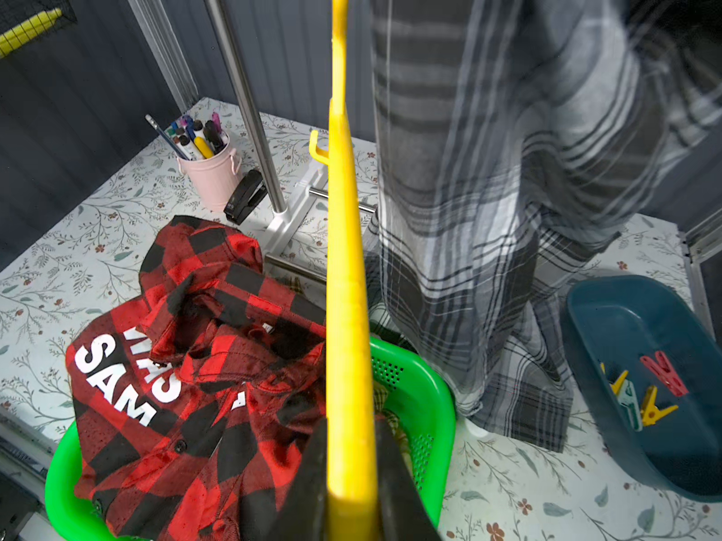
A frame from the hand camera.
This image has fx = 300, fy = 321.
Input: How far from the camera would you say the red-and-black shirt at (199, 375) is? Use a full sentence.
Output: The distance between the lens and the red-and-black shirt at (199, 375) is 24.3 cm.
Input: Quick one: the point at (444, 110) or the blue tray at (709, 445), which is farther out from the camera? Use a full sentence.
Output: Of the blue tray at (709, 445) and the point at (444, 110), the one sitting further away is the blue tray at (709, 445).
Input: quick q: the point at (492, 385) farther from cam than the point at (608, 46)? Yes or no?
Output: yes
Input: The green basket at (420, 375) further away than the point at (370, 421)? Yes or no?
Output: yes
Input: What's the distance to the point at (103, 62) from the camera position? Use a full sentence.
Output: The distance between the lens and the point at (103, 62) is 62.1 cm.
Input: Can you estimate how far the red-and-black shirt at (199, 375) is from the green basket at (420, 375)? Use a full sentence.
Output: The segment joining the green basket at (420, 375) and the red-and-black shirt at (199, 375) has a length of 22.5 cm.
Input: Tell me the distance from the camera to the point at (414, 279). Use a full sentence.
Output: Seen from the camera, the point at (414, 279) lies at a depth of 18.2 cm.
